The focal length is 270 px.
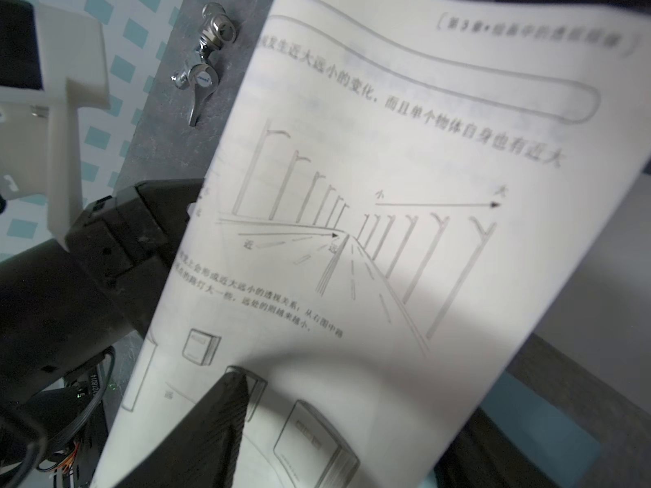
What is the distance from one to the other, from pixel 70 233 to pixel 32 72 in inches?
2.52

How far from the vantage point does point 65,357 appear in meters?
0.134

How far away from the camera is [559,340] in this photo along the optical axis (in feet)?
0.286

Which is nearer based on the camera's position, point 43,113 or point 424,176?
point 424,176

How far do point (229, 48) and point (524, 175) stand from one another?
0.348 m

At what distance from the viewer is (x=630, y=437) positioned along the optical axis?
0.254 feet

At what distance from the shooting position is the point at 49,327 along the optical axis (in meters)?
0.127

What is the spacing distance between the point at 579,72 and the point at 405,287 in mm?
64

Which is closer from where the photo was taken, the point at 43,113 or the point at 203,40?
the point at 43,113

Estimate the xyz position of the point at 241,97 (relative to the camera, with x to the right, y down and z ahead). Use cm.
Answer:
(-2.8, -4.6, 9.2)

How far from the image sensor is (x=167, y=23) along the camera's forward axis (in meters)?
0.497

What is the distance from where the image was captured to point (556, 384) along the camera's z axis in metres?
0.088

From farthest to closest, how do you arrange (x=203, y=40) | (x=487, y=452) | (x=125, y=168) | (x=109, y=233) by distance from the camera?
(x=125, y=168)
(x=203, y=40)
(x=109, y=233)
(x=487, y=452)

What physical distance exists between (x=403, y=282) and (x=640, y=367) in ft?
0.235

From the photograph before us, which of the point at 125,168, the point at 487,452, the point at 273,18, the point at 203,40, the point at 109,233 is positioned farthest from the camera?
the point at 125,168

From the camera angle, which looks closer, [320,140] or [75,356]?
[320,140]

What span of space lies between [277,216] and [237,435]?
6.6cm

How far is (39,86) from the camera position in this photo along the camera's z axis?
0.383 feet

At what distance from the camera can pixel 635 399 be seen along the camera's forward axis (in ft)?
0.254

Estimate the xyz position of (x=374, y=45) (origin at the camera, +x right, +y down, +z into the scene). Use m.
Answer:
(0.015, -0.057, 0.082)

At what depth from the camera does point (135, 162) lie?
17.95 inches

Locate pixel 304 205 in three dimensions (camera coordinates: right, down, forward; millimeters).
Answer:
(-7, -12, 90)

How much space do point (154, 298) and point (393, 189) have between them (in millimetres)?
114
